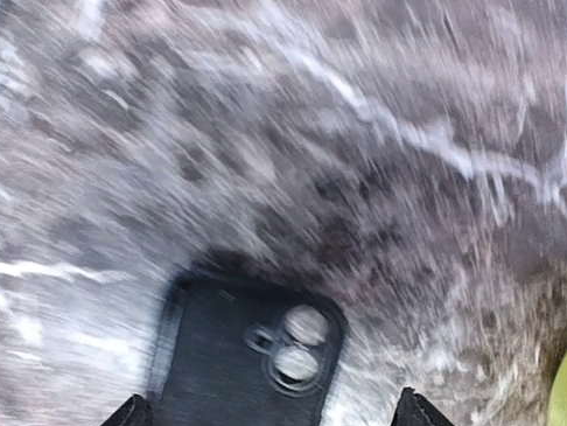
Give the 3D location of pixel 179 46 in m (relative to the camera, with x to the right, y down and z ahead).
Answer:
(-0.046, -0.074, 0.163)

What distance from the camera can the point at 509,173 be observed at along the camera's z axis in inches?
6.12

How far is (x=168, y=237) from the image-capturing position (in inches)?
6.47

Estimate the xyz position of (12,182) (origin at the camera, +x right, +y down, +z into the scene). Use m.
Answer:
(-0.136, -0.016, 0.169)

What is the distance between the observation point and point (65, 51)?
0.547 feet

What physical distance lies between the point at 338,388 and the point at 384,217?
0.247 ft

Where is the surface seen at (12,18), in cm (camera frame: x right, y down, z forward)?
(-15.0, -10.9, 16.9)

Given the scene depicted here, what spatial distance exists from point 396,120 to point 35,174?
0.168 m

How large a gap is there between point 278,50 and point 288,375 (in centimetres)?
13.8

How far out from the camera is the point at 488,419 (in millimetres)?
156

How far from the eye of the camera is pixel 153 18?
164 mm

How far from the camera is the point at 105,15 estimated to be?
16.5 cm

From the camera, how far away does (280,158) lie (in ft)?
0.529

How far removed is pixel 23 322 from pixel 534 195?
0.253 metres

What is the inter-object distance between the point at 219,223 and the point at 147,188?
35mm

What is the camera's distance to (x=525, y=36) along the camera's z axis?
6.05 inches

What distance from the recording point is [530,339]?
0.509 feet

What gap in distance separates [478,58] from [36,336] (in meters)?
0.249
